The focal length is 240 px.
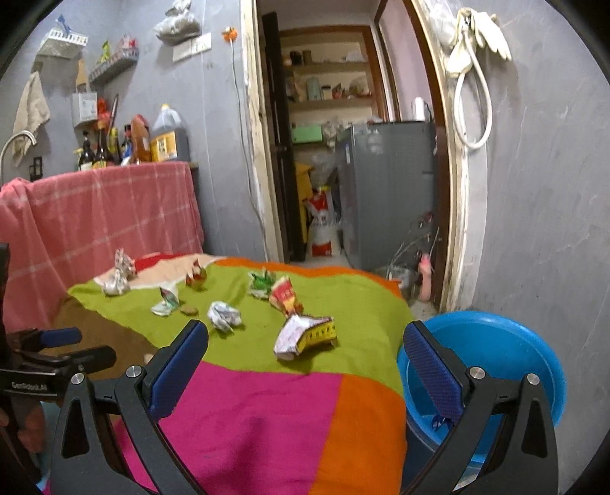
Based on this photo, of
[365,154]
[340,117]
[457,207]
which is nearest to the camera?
[457,207]

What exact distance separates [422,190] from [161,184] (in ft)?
3.723

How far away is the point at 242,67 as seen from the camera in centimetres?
60.4

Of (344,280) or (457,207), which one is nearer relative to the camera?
(344,280)

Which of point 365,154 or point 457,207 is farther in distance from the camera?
point 365,154

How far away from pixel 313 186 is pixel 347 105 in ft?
2.823

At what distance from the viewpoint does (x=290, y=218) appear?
161.0cm

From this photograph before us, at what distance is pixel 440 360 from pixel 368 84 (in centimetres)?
228.2

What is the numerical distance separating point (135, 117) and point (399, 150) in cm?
118.8

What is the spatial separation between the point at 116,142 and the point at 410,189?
4.472 feet

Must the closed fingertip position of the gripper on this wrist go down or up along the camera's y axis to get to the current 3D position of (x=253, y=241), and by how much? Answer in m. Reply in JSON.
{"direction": "up", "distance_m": 0.081}

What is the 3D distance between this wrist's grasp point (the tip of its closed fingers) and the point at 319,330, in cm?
8.6

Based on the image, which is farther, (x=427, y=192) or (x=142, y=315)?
(x=427, y=192)

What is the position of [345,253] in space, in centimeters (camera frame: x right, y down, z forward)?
(30.0, -0.7, 162.9)

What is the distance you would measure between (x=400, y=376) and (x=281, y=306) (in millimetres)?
166

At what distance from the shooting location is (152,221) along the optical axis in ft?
1.619

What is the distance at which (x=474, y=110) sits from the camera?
0.558 m

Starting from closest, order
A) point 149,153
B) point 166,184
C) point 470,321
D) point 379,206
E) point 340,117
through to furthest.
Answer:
point 470,321, point 166,184, point 149,153, point 379,206, point 340,117

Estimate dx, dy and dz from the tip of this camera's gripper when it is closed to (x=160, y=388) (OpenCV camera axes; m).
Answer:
(-0.050, 0.010, -0.069)

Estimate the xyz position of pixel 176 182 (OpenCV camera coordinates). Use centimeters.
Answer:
(-37.2, -20.9, 59.6)

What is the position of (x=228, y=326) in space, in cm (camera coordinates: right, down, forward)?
(-8.7, 8.4, 25.5)

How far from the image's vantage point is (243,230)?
0.808 m

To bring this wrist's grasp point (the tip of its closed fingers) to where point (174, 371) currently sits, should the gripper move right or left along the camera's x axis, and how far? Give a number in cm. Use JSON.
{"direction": "left", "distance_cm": 5.1}

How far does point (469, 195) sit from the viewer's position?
688 millimetres

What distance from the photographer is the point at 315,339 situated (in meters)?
0.205

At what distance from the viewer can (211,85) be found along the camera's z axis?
0.626 m

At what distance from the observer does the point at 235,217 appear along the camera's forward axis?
79.2cm
